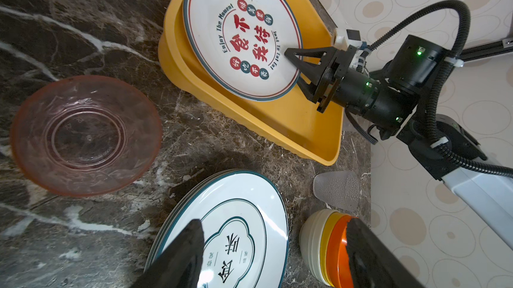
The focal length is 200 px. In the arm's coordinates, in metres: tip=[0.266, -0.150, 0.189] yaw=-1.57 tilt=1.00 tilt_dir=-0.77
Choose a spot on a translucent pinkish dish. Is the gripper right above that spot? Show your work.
Translucent pinkish dish: at (85, 136)
Spot straight below the gripper: (145, 190)
Offset right in the picture ~ -0.054 m
Offset up in the picture ~ 0.051 m
Picture right, in the arm's axes = (cos(yaw), sin(yaw)) = (cos(-1.57), sin(-1.57)) = (0.001, -1.000)
Picture up, in the arm's axes = (-sin(yaw), cos(yaw)) = (1.000, 0.001)
Move = offset right * picture right + offset up * picture up = -0.054 * (0.001, -1.000) + 0.051 * (1.000, 0.001) = (0.051, 0.054) m
New position = tip + move = (0.266, -0.150) + (0.051, 0.054) = (0.317, -0.096) m
Length of the move = sqrt(0.051**2 + 0.054**2) = 0.074 m
Lined up (within 0.02 m)? 0.074 >= 0.02, so no
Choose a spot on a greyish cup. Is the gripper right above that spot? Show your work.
Greyish cup: at (335, 189)
Spot straight below the gripper: (145, 190)
Offset right in the picture ~ 0.315 m
Offset up in the picture ~ -0.029 m
Picture right, in the arm's axes = (cos(yaw), sin(yaw)) = (cos(-1.57), sin(-1.57)) = (0.001, -1.000)
Picture up, in the arm's axes = (-sin(yaw), cos(yaw)) = (1.000, 0.001)
Move = offset right * picture right + offset up * picture up = 0.315 * (0.001, -1.000) + (-0.029) * (1.000, 0.001) = (-0.029, -0.315) m
New position = tip + move = (0.266, -0.150) + (-0.029, -0.315) = (0.237, -0.465) m
Length of the move = sqrt((-0.029)**2 + (-0.315)**2) = 0.316 m
Lined up (within 0.02 m)? 0.316 >= 0.02, so no
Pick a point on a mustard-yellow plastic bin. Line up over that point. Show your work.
Mustard-yellow plastic bin: at (300, 129)
Spot straight below the gripper: (145, 190)
Offset right in the picture ~ 0.276 m
Offset up in the picture ~ 0.084 m
Picture right, in the arm's axes = (cos(yaw), sin(yaw)) = (cos(-1.57), sin(-1.57)) = (0.001, -1.000)
Picture up, in the arm's axes = (-sin(yaw), cos(yaw)) = (1.000, 0.001)
Move = offset right * picture right + offset up * picture up = 0.276 * (0.001, -1.000) + 0.084 * (1.000, 0.001) = (0.084, -0.276) m
New position = tip + move = (0.266, -0.150) + (0.084, -0.276) = (0.350, -0.426) m
Length of the move = sqrt(0.084**2 + (-0.276)**2) = 0.288 m
Lined up before the move (within 0.02 m)? 0.288 >= 0.02, so no
